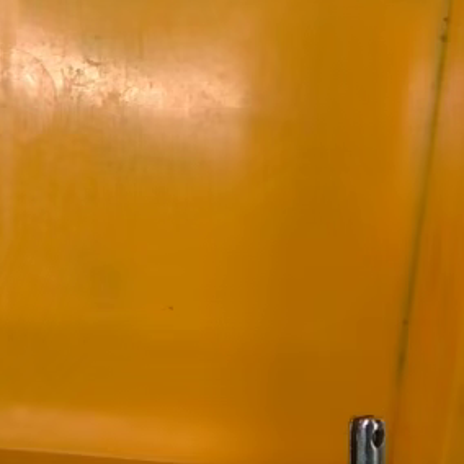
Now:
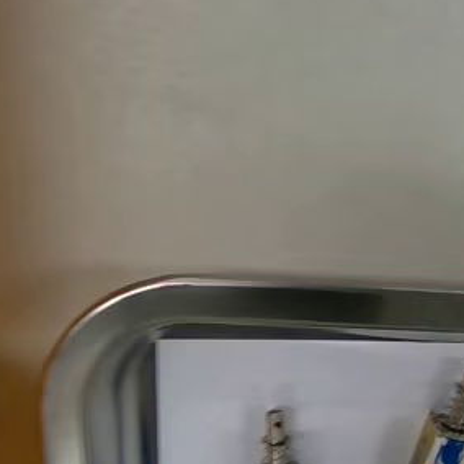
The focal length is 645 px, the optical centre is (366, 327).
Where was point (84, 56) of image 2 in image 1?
out of view
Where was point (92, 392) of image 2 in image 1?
out of view
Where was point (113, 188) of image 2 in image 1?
out of view
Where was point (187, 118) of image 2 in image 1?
out of view
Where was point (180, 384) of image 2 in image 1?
out of view
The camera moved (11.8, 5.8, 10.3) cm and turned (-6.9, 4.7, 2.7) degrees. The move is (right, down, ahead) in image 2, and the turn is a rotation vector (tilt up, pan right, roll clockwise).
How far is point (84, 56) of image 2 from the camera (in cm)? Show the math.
In image 1: out of view, so can't triangulate
Estimated depth ~ 16.4 cm
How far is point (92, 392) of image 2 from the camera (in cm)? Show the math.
In image 1: out of view, so can't triangulate
Estimated depth ~ 16.4 cm
